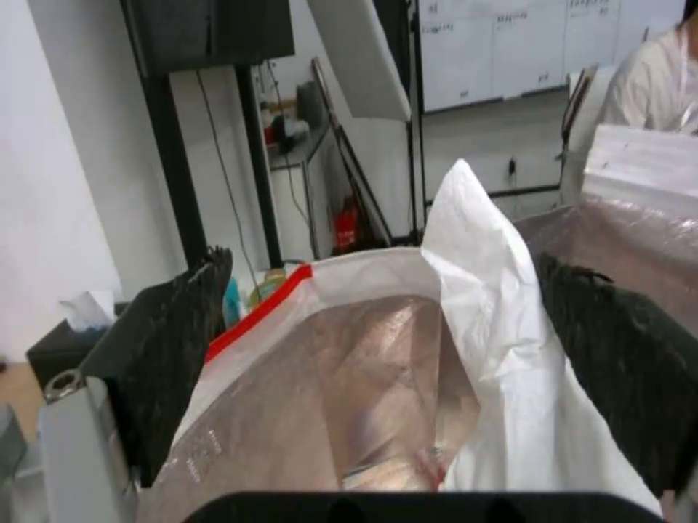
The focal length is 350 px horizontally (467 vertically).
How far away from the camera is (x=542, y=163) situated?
274.2cm

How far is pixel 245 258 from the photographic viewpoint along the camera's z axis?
1.247 m

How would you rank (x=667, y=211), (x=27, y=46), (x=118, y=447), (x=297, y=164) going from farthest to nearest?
(x=297, y=164), (x=27, y=46), (x=667, y=211), (x=118, y=447)

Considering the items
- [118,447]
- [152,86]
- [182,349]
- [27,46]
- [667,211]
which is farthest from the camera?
[152,86]

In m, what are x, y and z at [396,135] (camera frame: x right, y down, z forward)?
(0.364, -0.739, 2.721)

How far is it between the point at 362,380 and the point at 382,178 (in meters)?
2.660

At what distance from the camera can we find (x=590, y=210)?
0.222 meters

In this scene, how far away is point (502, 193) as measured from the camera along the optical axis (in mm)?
2793

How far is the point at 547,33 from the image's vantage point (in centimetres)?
234.1

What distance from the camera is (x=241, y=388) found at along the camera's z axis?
21.7cm

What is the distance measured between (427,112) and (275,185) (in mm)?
1295

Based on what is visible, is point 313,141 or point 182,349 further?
point 313,141

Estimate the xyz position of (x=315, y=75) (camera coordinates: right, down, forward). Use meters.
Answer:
(-0.245, -1.030, 2.570)

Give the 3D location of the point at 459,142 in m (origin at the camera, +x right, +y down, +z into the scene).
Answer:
(0.854, -0.703, 2.721)

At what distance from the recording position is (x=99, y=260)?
2.263 feet

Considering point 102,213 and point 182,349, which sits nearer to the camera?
point 182,349

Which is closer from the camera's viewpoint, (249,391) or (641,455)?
(641,455)

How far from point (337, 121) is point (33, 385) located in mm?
2193

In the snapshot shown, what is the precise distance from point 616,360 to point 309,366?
0.196 metres

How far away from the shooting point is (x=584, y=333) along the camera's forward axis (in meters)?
0.094

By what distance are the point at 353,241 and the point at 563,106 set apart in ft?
5.656

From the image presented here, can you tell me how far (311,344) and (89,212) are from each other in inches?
24.79

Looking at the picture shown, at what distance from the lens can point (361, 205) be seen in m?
2.778
